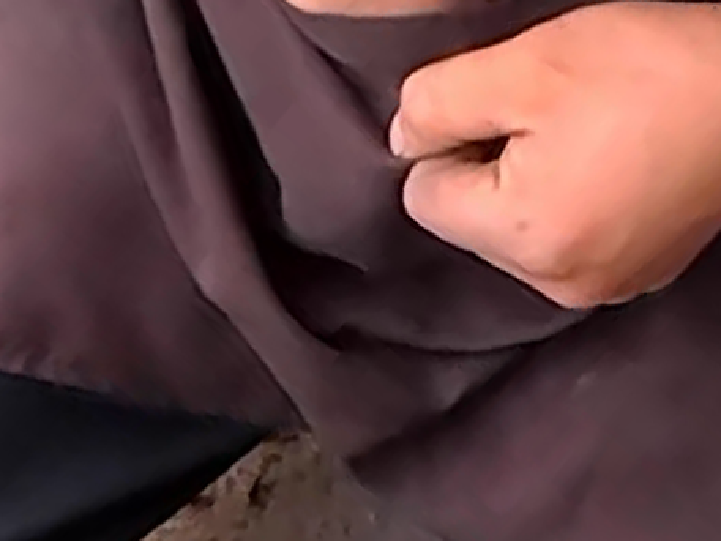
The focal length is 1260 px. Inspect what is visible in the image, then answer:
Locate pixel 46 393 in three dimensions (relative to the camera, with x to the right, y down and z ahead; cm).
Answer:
(-11.8, 4.6, 47.6)

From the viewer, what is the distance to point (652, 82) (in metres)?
0.314

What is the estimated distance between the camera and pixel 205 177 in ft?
1.493

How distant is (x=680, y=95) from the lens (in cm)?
31.3

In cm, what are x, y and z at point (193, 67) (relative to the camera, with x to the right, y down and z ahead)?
(-6.0, -7.3, 45.1)

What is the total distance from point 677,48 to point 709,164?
0.102 ft

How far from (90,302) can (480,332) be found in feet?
0.477

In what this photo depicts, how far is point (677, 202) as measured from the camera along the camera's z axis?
326 millimetres

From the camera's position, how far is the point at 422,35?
0.383 meters

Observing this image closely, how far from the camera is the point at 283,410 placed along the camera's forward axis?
520 mm

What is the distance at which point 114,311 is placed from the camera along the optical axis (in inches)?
18.73

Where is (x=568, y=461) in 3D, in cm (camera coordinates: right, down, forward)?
(7.8, 7.1, 47.0)

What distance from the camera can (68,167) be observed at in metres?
0.457

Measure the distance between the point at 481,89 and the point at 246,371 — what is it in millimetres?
205

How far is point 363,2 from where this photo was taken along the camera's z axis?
370 millimetres
